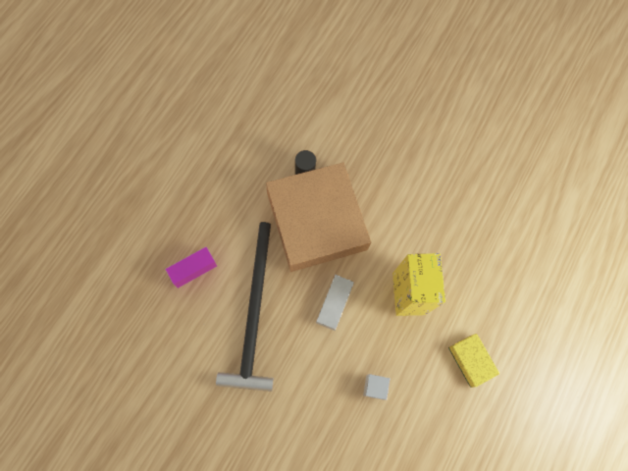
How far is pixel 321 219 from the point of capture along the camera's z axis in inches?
45.45

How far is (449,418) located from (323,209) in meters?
0.49

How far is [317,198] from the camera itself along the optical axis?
1.17 metres

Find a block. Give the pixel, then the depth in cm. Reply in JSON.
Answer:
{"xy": [191, 267], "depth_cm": 113.3}

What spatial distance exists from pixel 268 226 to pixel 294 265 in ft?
0.37

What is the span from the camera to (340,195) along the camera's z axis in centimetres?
117.1

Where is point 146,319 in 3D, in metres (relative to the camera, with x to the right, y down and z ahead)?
(-0.342, 0.171, 1.142)

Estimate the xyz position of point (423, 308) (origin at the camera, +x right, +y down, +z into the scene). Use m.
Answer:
(0.212, 0.141, 1.081)

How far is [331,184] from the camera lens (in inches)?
46.35

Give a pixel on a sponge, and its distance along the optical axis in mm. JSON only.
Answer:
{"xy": [474, 360], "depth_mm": 1114}

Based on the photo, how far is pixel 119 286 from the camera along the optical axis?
3.804 ft

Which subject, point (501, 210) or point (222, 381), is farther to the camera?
point (501, 210)

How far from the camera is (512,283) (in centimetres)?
119.7

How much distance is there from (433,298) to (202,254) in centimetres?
46.8

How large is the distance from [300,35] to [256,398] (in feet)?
2.78

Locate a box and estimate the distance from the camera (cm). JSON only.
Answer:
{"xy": [317, 216], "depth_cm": 115.6}

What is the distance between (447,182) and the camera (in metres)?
1.26

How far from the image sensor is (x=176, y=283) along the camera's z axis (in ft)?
3.69

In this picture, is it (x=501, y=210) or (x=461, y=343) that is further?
(x=501, y=210)
